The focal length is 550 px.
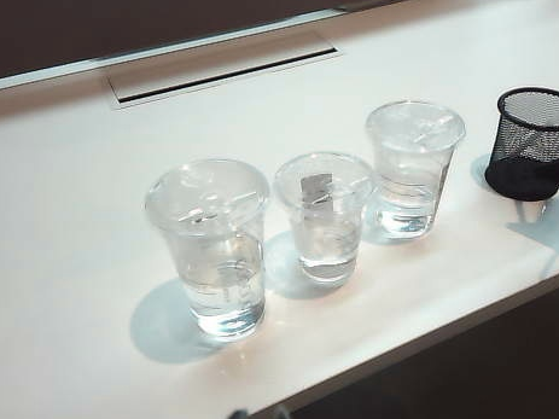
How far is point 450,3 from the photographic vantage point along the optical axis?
1091 mm

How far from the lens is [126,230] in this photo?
2.053 ft

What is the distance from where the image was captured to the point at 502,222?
592 mm

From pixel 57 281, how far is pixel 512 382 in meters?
1.047

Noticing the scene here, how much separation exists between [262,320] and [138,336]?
0.373 feet

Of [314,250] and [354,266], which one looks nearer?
[314,250]

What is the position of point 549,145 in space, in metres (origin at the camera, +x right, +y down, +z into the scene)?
(0.286, -0.068, 0.566)

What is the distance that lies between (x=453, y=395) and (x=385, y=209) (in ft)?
2.659

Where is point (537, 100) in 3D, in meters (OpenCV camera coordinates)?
(0.294, -0.124, 0.610)

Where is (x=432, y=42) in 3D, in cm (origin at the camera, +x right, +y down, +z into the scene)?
(27.0, -29.4, 95.5)

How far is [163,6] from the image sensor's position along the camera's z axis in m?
0.917

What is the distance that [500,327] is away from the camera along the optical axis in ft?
4.403

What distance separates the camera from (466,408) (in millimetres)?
1182

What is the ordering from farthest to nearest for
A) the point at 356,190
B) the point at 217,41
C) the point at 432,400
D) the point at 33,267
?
the point at 432,400 → the point at 217,41 → the point at 33,267 → the point at 356,190

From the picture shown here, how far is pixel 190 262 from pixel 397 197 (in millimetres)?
230

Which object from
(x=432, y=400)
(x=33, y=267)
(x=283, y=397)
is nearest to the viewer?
(x=283, y=397)

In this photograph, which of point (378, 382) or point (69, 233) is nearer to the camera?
point (69, 233)

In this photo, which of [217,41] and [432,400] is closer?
[217,41]

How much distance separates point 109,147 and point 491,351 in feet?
3.293

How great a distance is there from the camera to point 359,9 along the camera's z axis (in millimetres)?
1088

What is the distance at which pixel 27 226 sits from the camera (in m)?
0.643

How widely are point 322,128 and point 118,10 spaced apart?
39.7 centimetres

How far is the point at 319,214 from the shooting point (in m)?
0.468
